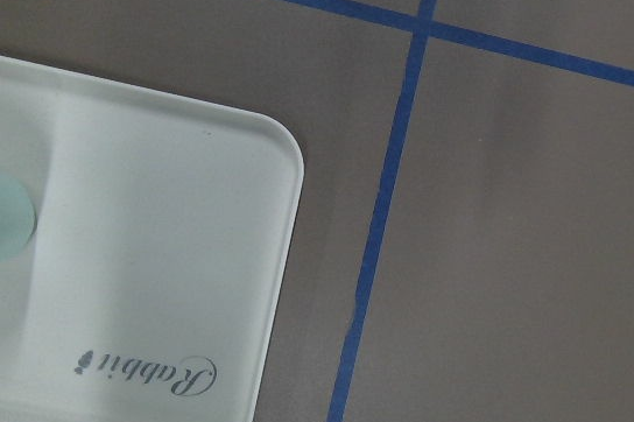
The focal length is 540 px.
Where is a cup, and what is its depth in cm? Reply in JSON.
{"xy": [12, 216], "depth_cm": 33.6}
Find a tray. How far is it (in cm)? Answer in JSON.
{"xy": [141, 281], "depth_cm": 34.5}
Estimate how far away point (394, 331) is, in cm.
36.1
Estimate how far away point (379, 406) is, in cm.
36.4
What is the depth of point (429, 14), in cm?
34.9
